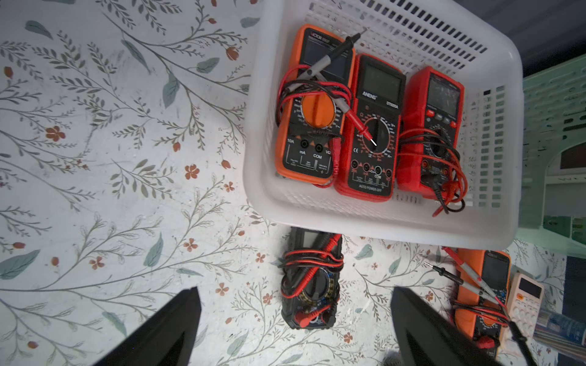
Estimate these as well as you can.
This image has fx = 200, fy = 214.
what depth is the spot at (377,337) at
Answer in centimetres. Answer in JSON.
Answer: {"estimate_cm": 31.1}
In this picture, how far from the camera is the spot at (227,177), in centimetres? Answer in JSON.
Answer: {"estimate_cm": 25.5}
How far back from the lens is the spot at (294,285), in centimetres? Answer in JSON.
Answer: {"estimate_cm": 23.4}
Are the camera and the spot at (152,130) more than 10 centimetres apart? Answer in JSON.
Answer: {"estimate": true}
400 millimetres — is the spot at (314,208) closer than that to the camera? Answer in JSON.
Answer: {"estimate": true}
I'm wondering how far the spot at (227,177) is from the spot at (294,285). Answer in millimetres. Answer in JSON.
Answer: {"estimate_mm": 143}
